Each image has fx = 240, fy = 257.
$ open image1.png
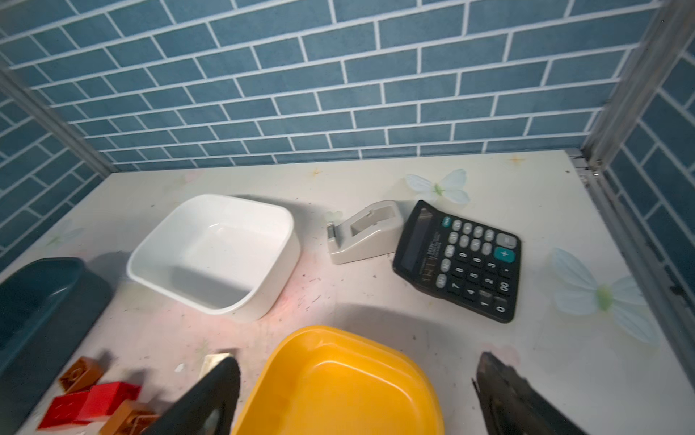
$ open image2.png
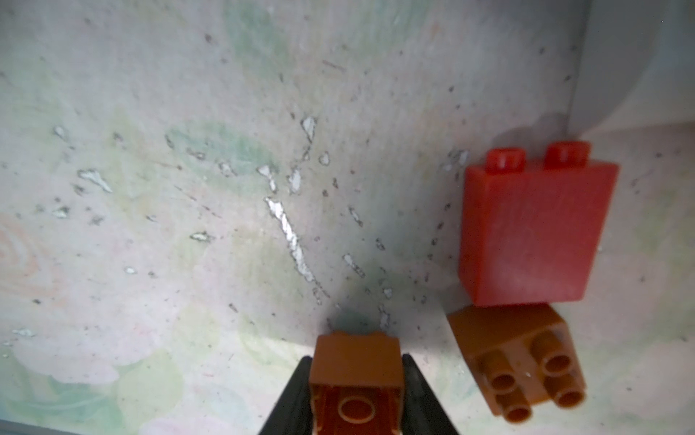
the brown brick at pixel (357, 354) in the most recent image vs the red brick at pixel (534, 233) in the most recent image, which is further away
the brown brick
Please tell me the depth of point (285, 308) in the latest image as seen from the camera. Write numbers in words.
ninety-nine millimetres
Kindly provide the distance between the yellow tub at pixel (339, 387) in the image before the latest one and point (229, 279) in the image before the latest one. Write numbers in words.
two hundred thirty-six millimetres
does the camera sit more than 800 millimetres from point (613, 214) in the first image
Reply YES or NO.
NO
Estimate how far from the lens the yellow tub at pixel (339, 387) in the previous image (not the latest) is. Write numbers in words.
two hundred sixty-seven millimetres
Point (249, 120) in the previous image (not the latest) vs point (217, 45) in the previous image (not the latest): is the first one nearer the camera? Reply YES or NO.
NO
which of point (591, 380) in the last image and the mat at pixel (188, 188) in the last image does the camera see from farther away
point (591, 380) in the last image
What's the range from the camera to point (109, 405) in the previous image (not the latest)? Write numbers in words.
two hundred eighty-six millimetres
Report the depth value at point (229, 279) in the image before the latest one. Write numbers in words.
three hundred ninety-one millimetres
